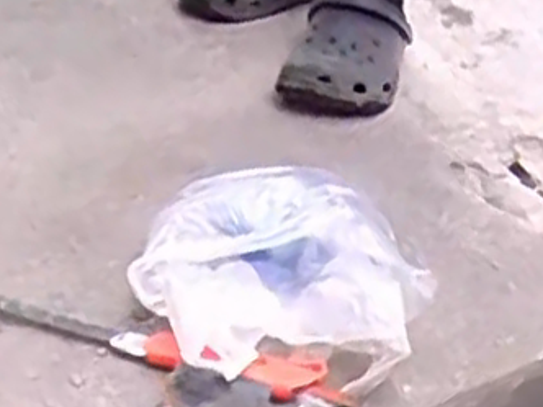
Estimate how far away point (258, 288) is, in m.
0.745
